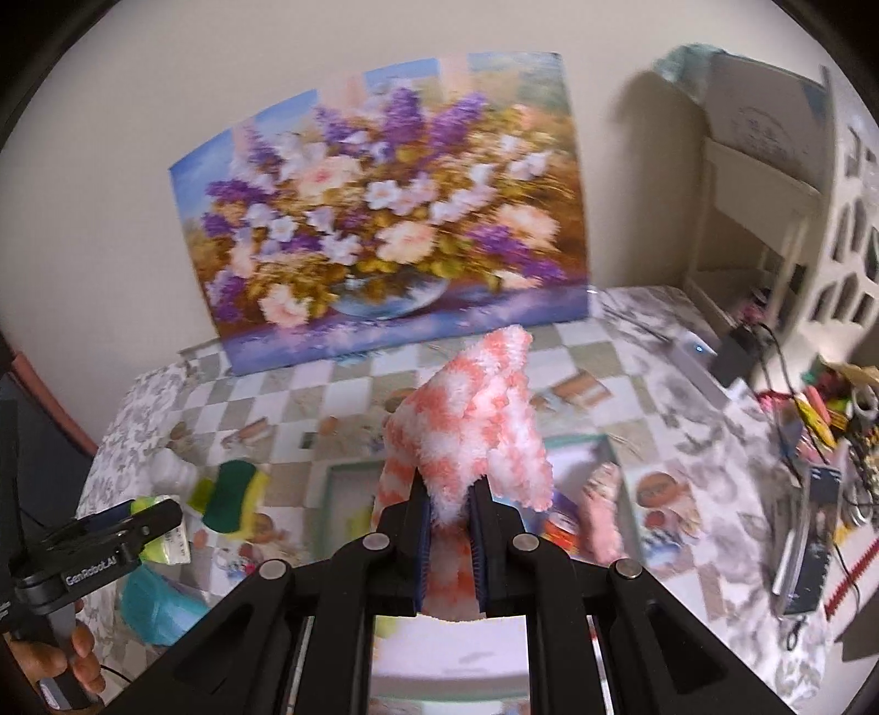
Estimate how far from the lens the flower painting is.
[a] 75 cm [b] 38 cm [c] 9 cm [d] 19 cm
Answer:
b
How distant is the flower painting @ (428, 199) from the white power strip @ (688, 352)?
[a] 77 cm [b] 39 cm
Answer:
b
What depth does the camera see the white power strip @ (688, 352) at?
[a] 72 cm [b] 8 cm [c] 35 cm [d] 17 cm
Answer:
c
